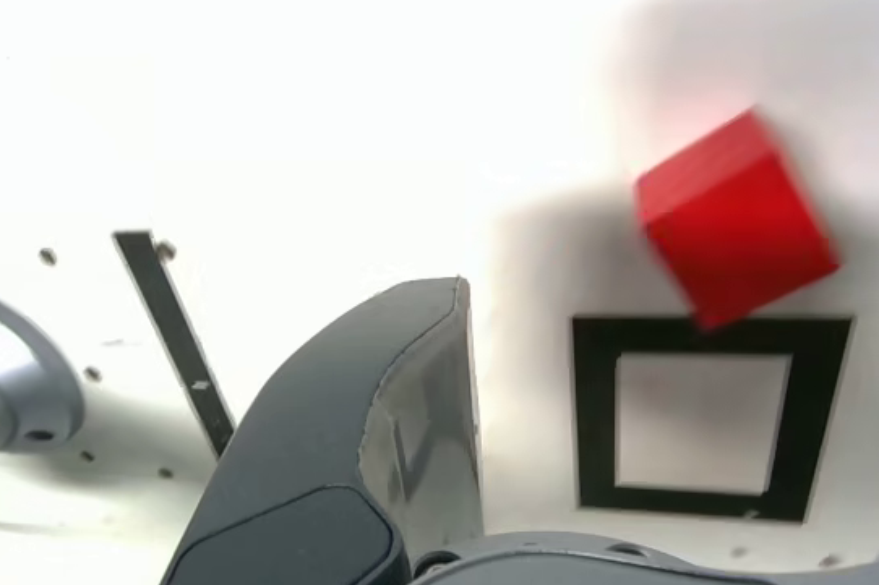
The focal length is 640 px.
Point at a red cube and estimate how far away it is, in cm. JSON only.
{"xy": [735, 217], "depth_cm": 16.6}
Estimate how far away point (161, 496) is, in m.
0.370
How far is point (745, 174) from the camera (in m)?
0.160
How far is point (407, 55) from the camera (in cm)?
20.1
